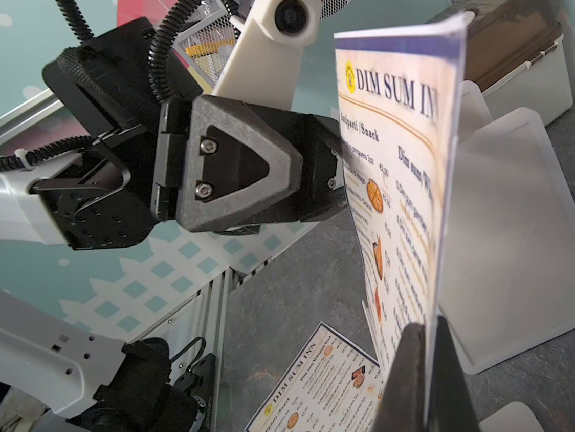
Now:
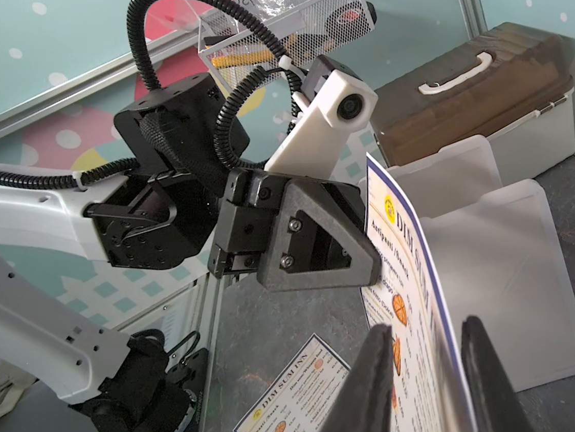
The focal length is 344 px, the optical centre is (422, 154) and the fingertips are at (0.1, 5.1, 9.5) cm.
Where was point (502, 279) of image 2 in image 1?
[512, 221]
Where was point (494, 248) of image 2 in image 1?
[497, 187]
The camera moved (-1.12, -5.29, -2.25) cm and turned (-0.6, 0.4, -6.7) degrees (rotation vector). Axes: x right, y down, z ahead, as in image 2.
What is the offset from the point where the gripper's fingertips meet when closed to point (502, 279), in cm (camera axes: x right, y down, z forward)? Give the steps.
Match in image 1: (512, 221)
Lens distortion: small, but non-square pixels can throw off triangulation
Depth ≈ 34.3 cm
Right of the camera ≈ 7.9 cm
Down from the camera ≈ 11.5 cm
From the fingertips = (right, down, depth) − fingertips = (7.9, 11.5, 34.3) − (0.1, 5.1, 9.5) = (7.8, 6.4, 24.8) cm
Between the fingers? no
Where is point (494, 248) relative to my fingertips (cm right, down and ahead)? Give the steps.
Match in image 1: (497, 187)
Lens distortion: small, but non-square pixels can throw off triangulation
Depth ≈ 33.3 cm
Right of the camera ≈ 7.0 cm
Down from the camera ≈ 8.4 cm
From the fingertips = (right, down, depth) − fingertips = (7.0, 8.4, 33.3) − (0.1, 5.1, 9.5) = (6.9, 3.3, 23.8) cm
Between the fingers? no
